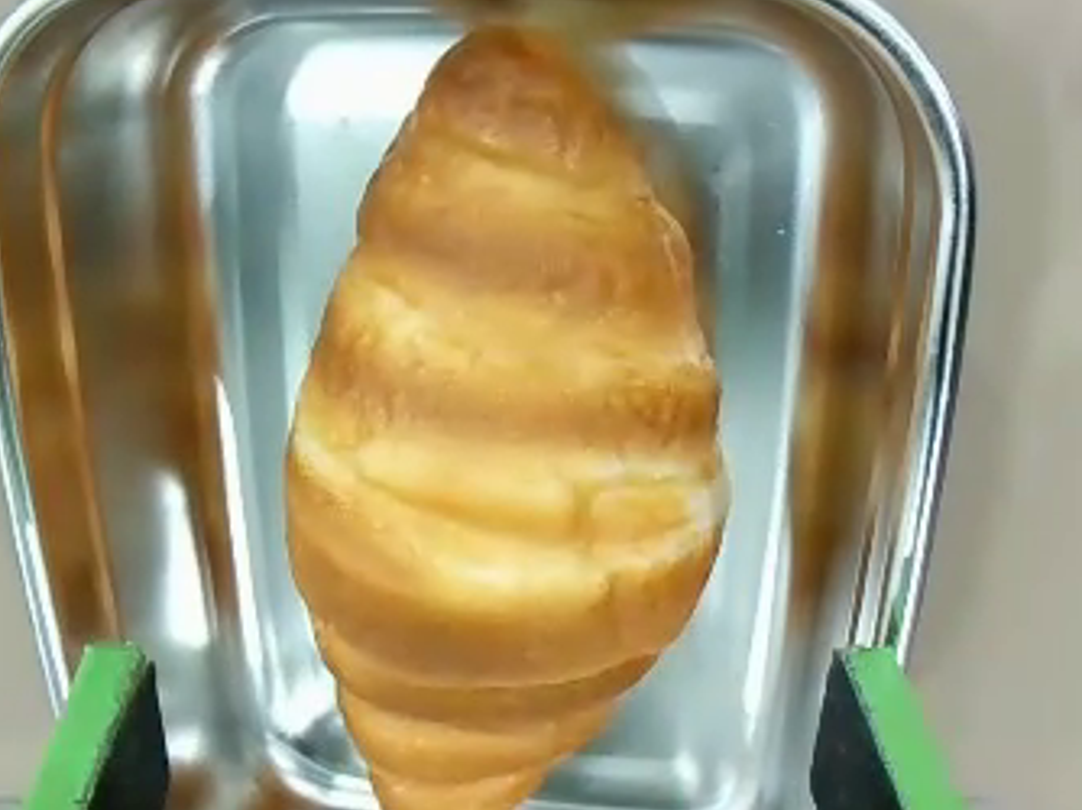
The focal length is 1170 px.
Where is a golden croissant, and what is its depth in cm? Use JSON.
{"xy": [506, 426], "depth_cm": 15.9}
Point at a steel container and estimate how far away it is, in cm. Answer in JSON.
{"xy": [24, 523], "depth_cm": 16.4}
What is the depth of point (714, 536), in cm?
17.1
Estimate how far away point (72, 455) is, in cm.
17.4
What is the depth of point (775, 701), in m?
0.205
